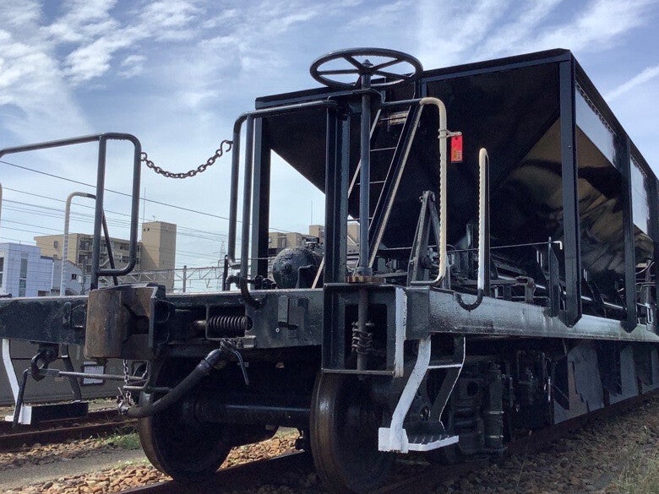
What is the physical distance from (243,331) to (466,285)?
2.20 meters

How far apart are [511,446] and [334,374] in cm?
265

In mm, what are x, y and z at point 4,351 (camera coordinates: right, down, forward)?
(-2120, 686, 4675)

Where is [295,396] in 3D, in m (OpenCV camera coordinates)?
(-0.21, 0.92, 4.28)

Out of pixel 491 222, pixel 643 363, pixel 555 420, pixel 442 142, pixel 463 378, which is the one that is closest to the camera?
pixel 442 142

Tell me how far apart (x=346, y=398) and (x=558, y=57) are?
3035 millimetres

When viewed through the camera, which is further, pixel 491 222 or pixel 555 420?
pixel 491 222

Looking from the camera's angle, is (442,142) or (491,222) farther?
(491,222)

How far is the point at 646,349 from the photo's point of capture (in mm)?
9677

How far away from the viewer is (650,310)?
350 inches

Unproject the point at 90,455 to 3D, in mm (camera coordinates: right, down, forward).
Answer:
(-2228, 1953, 6634)

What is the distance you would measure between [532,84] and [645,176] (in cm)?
414

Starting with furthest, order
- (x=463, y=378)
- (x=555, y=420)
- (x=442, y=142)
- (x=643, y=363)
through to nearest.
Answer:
(x=643, y=363)
(x=555, y=420)
(x=463, y=378)
(x=442, y=142)

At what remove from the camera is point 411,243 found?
5.91m

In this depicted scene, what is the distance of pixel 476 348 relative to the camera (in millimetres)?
4780

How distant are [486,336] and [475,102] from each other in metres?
2.23

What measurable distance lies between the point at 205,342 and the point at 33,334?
1268 mm

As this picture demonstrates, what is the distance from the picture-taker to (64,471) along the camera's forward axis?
595 centimetres

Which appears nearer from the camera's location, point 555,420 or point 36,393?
point 555,420

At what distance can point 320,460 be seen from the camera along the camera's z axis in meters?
3.67

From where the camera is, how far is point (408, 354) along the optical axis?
11.7ft

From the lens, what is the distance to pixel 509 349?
5185mm

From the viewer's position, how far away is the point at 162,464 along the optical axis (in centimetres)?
450
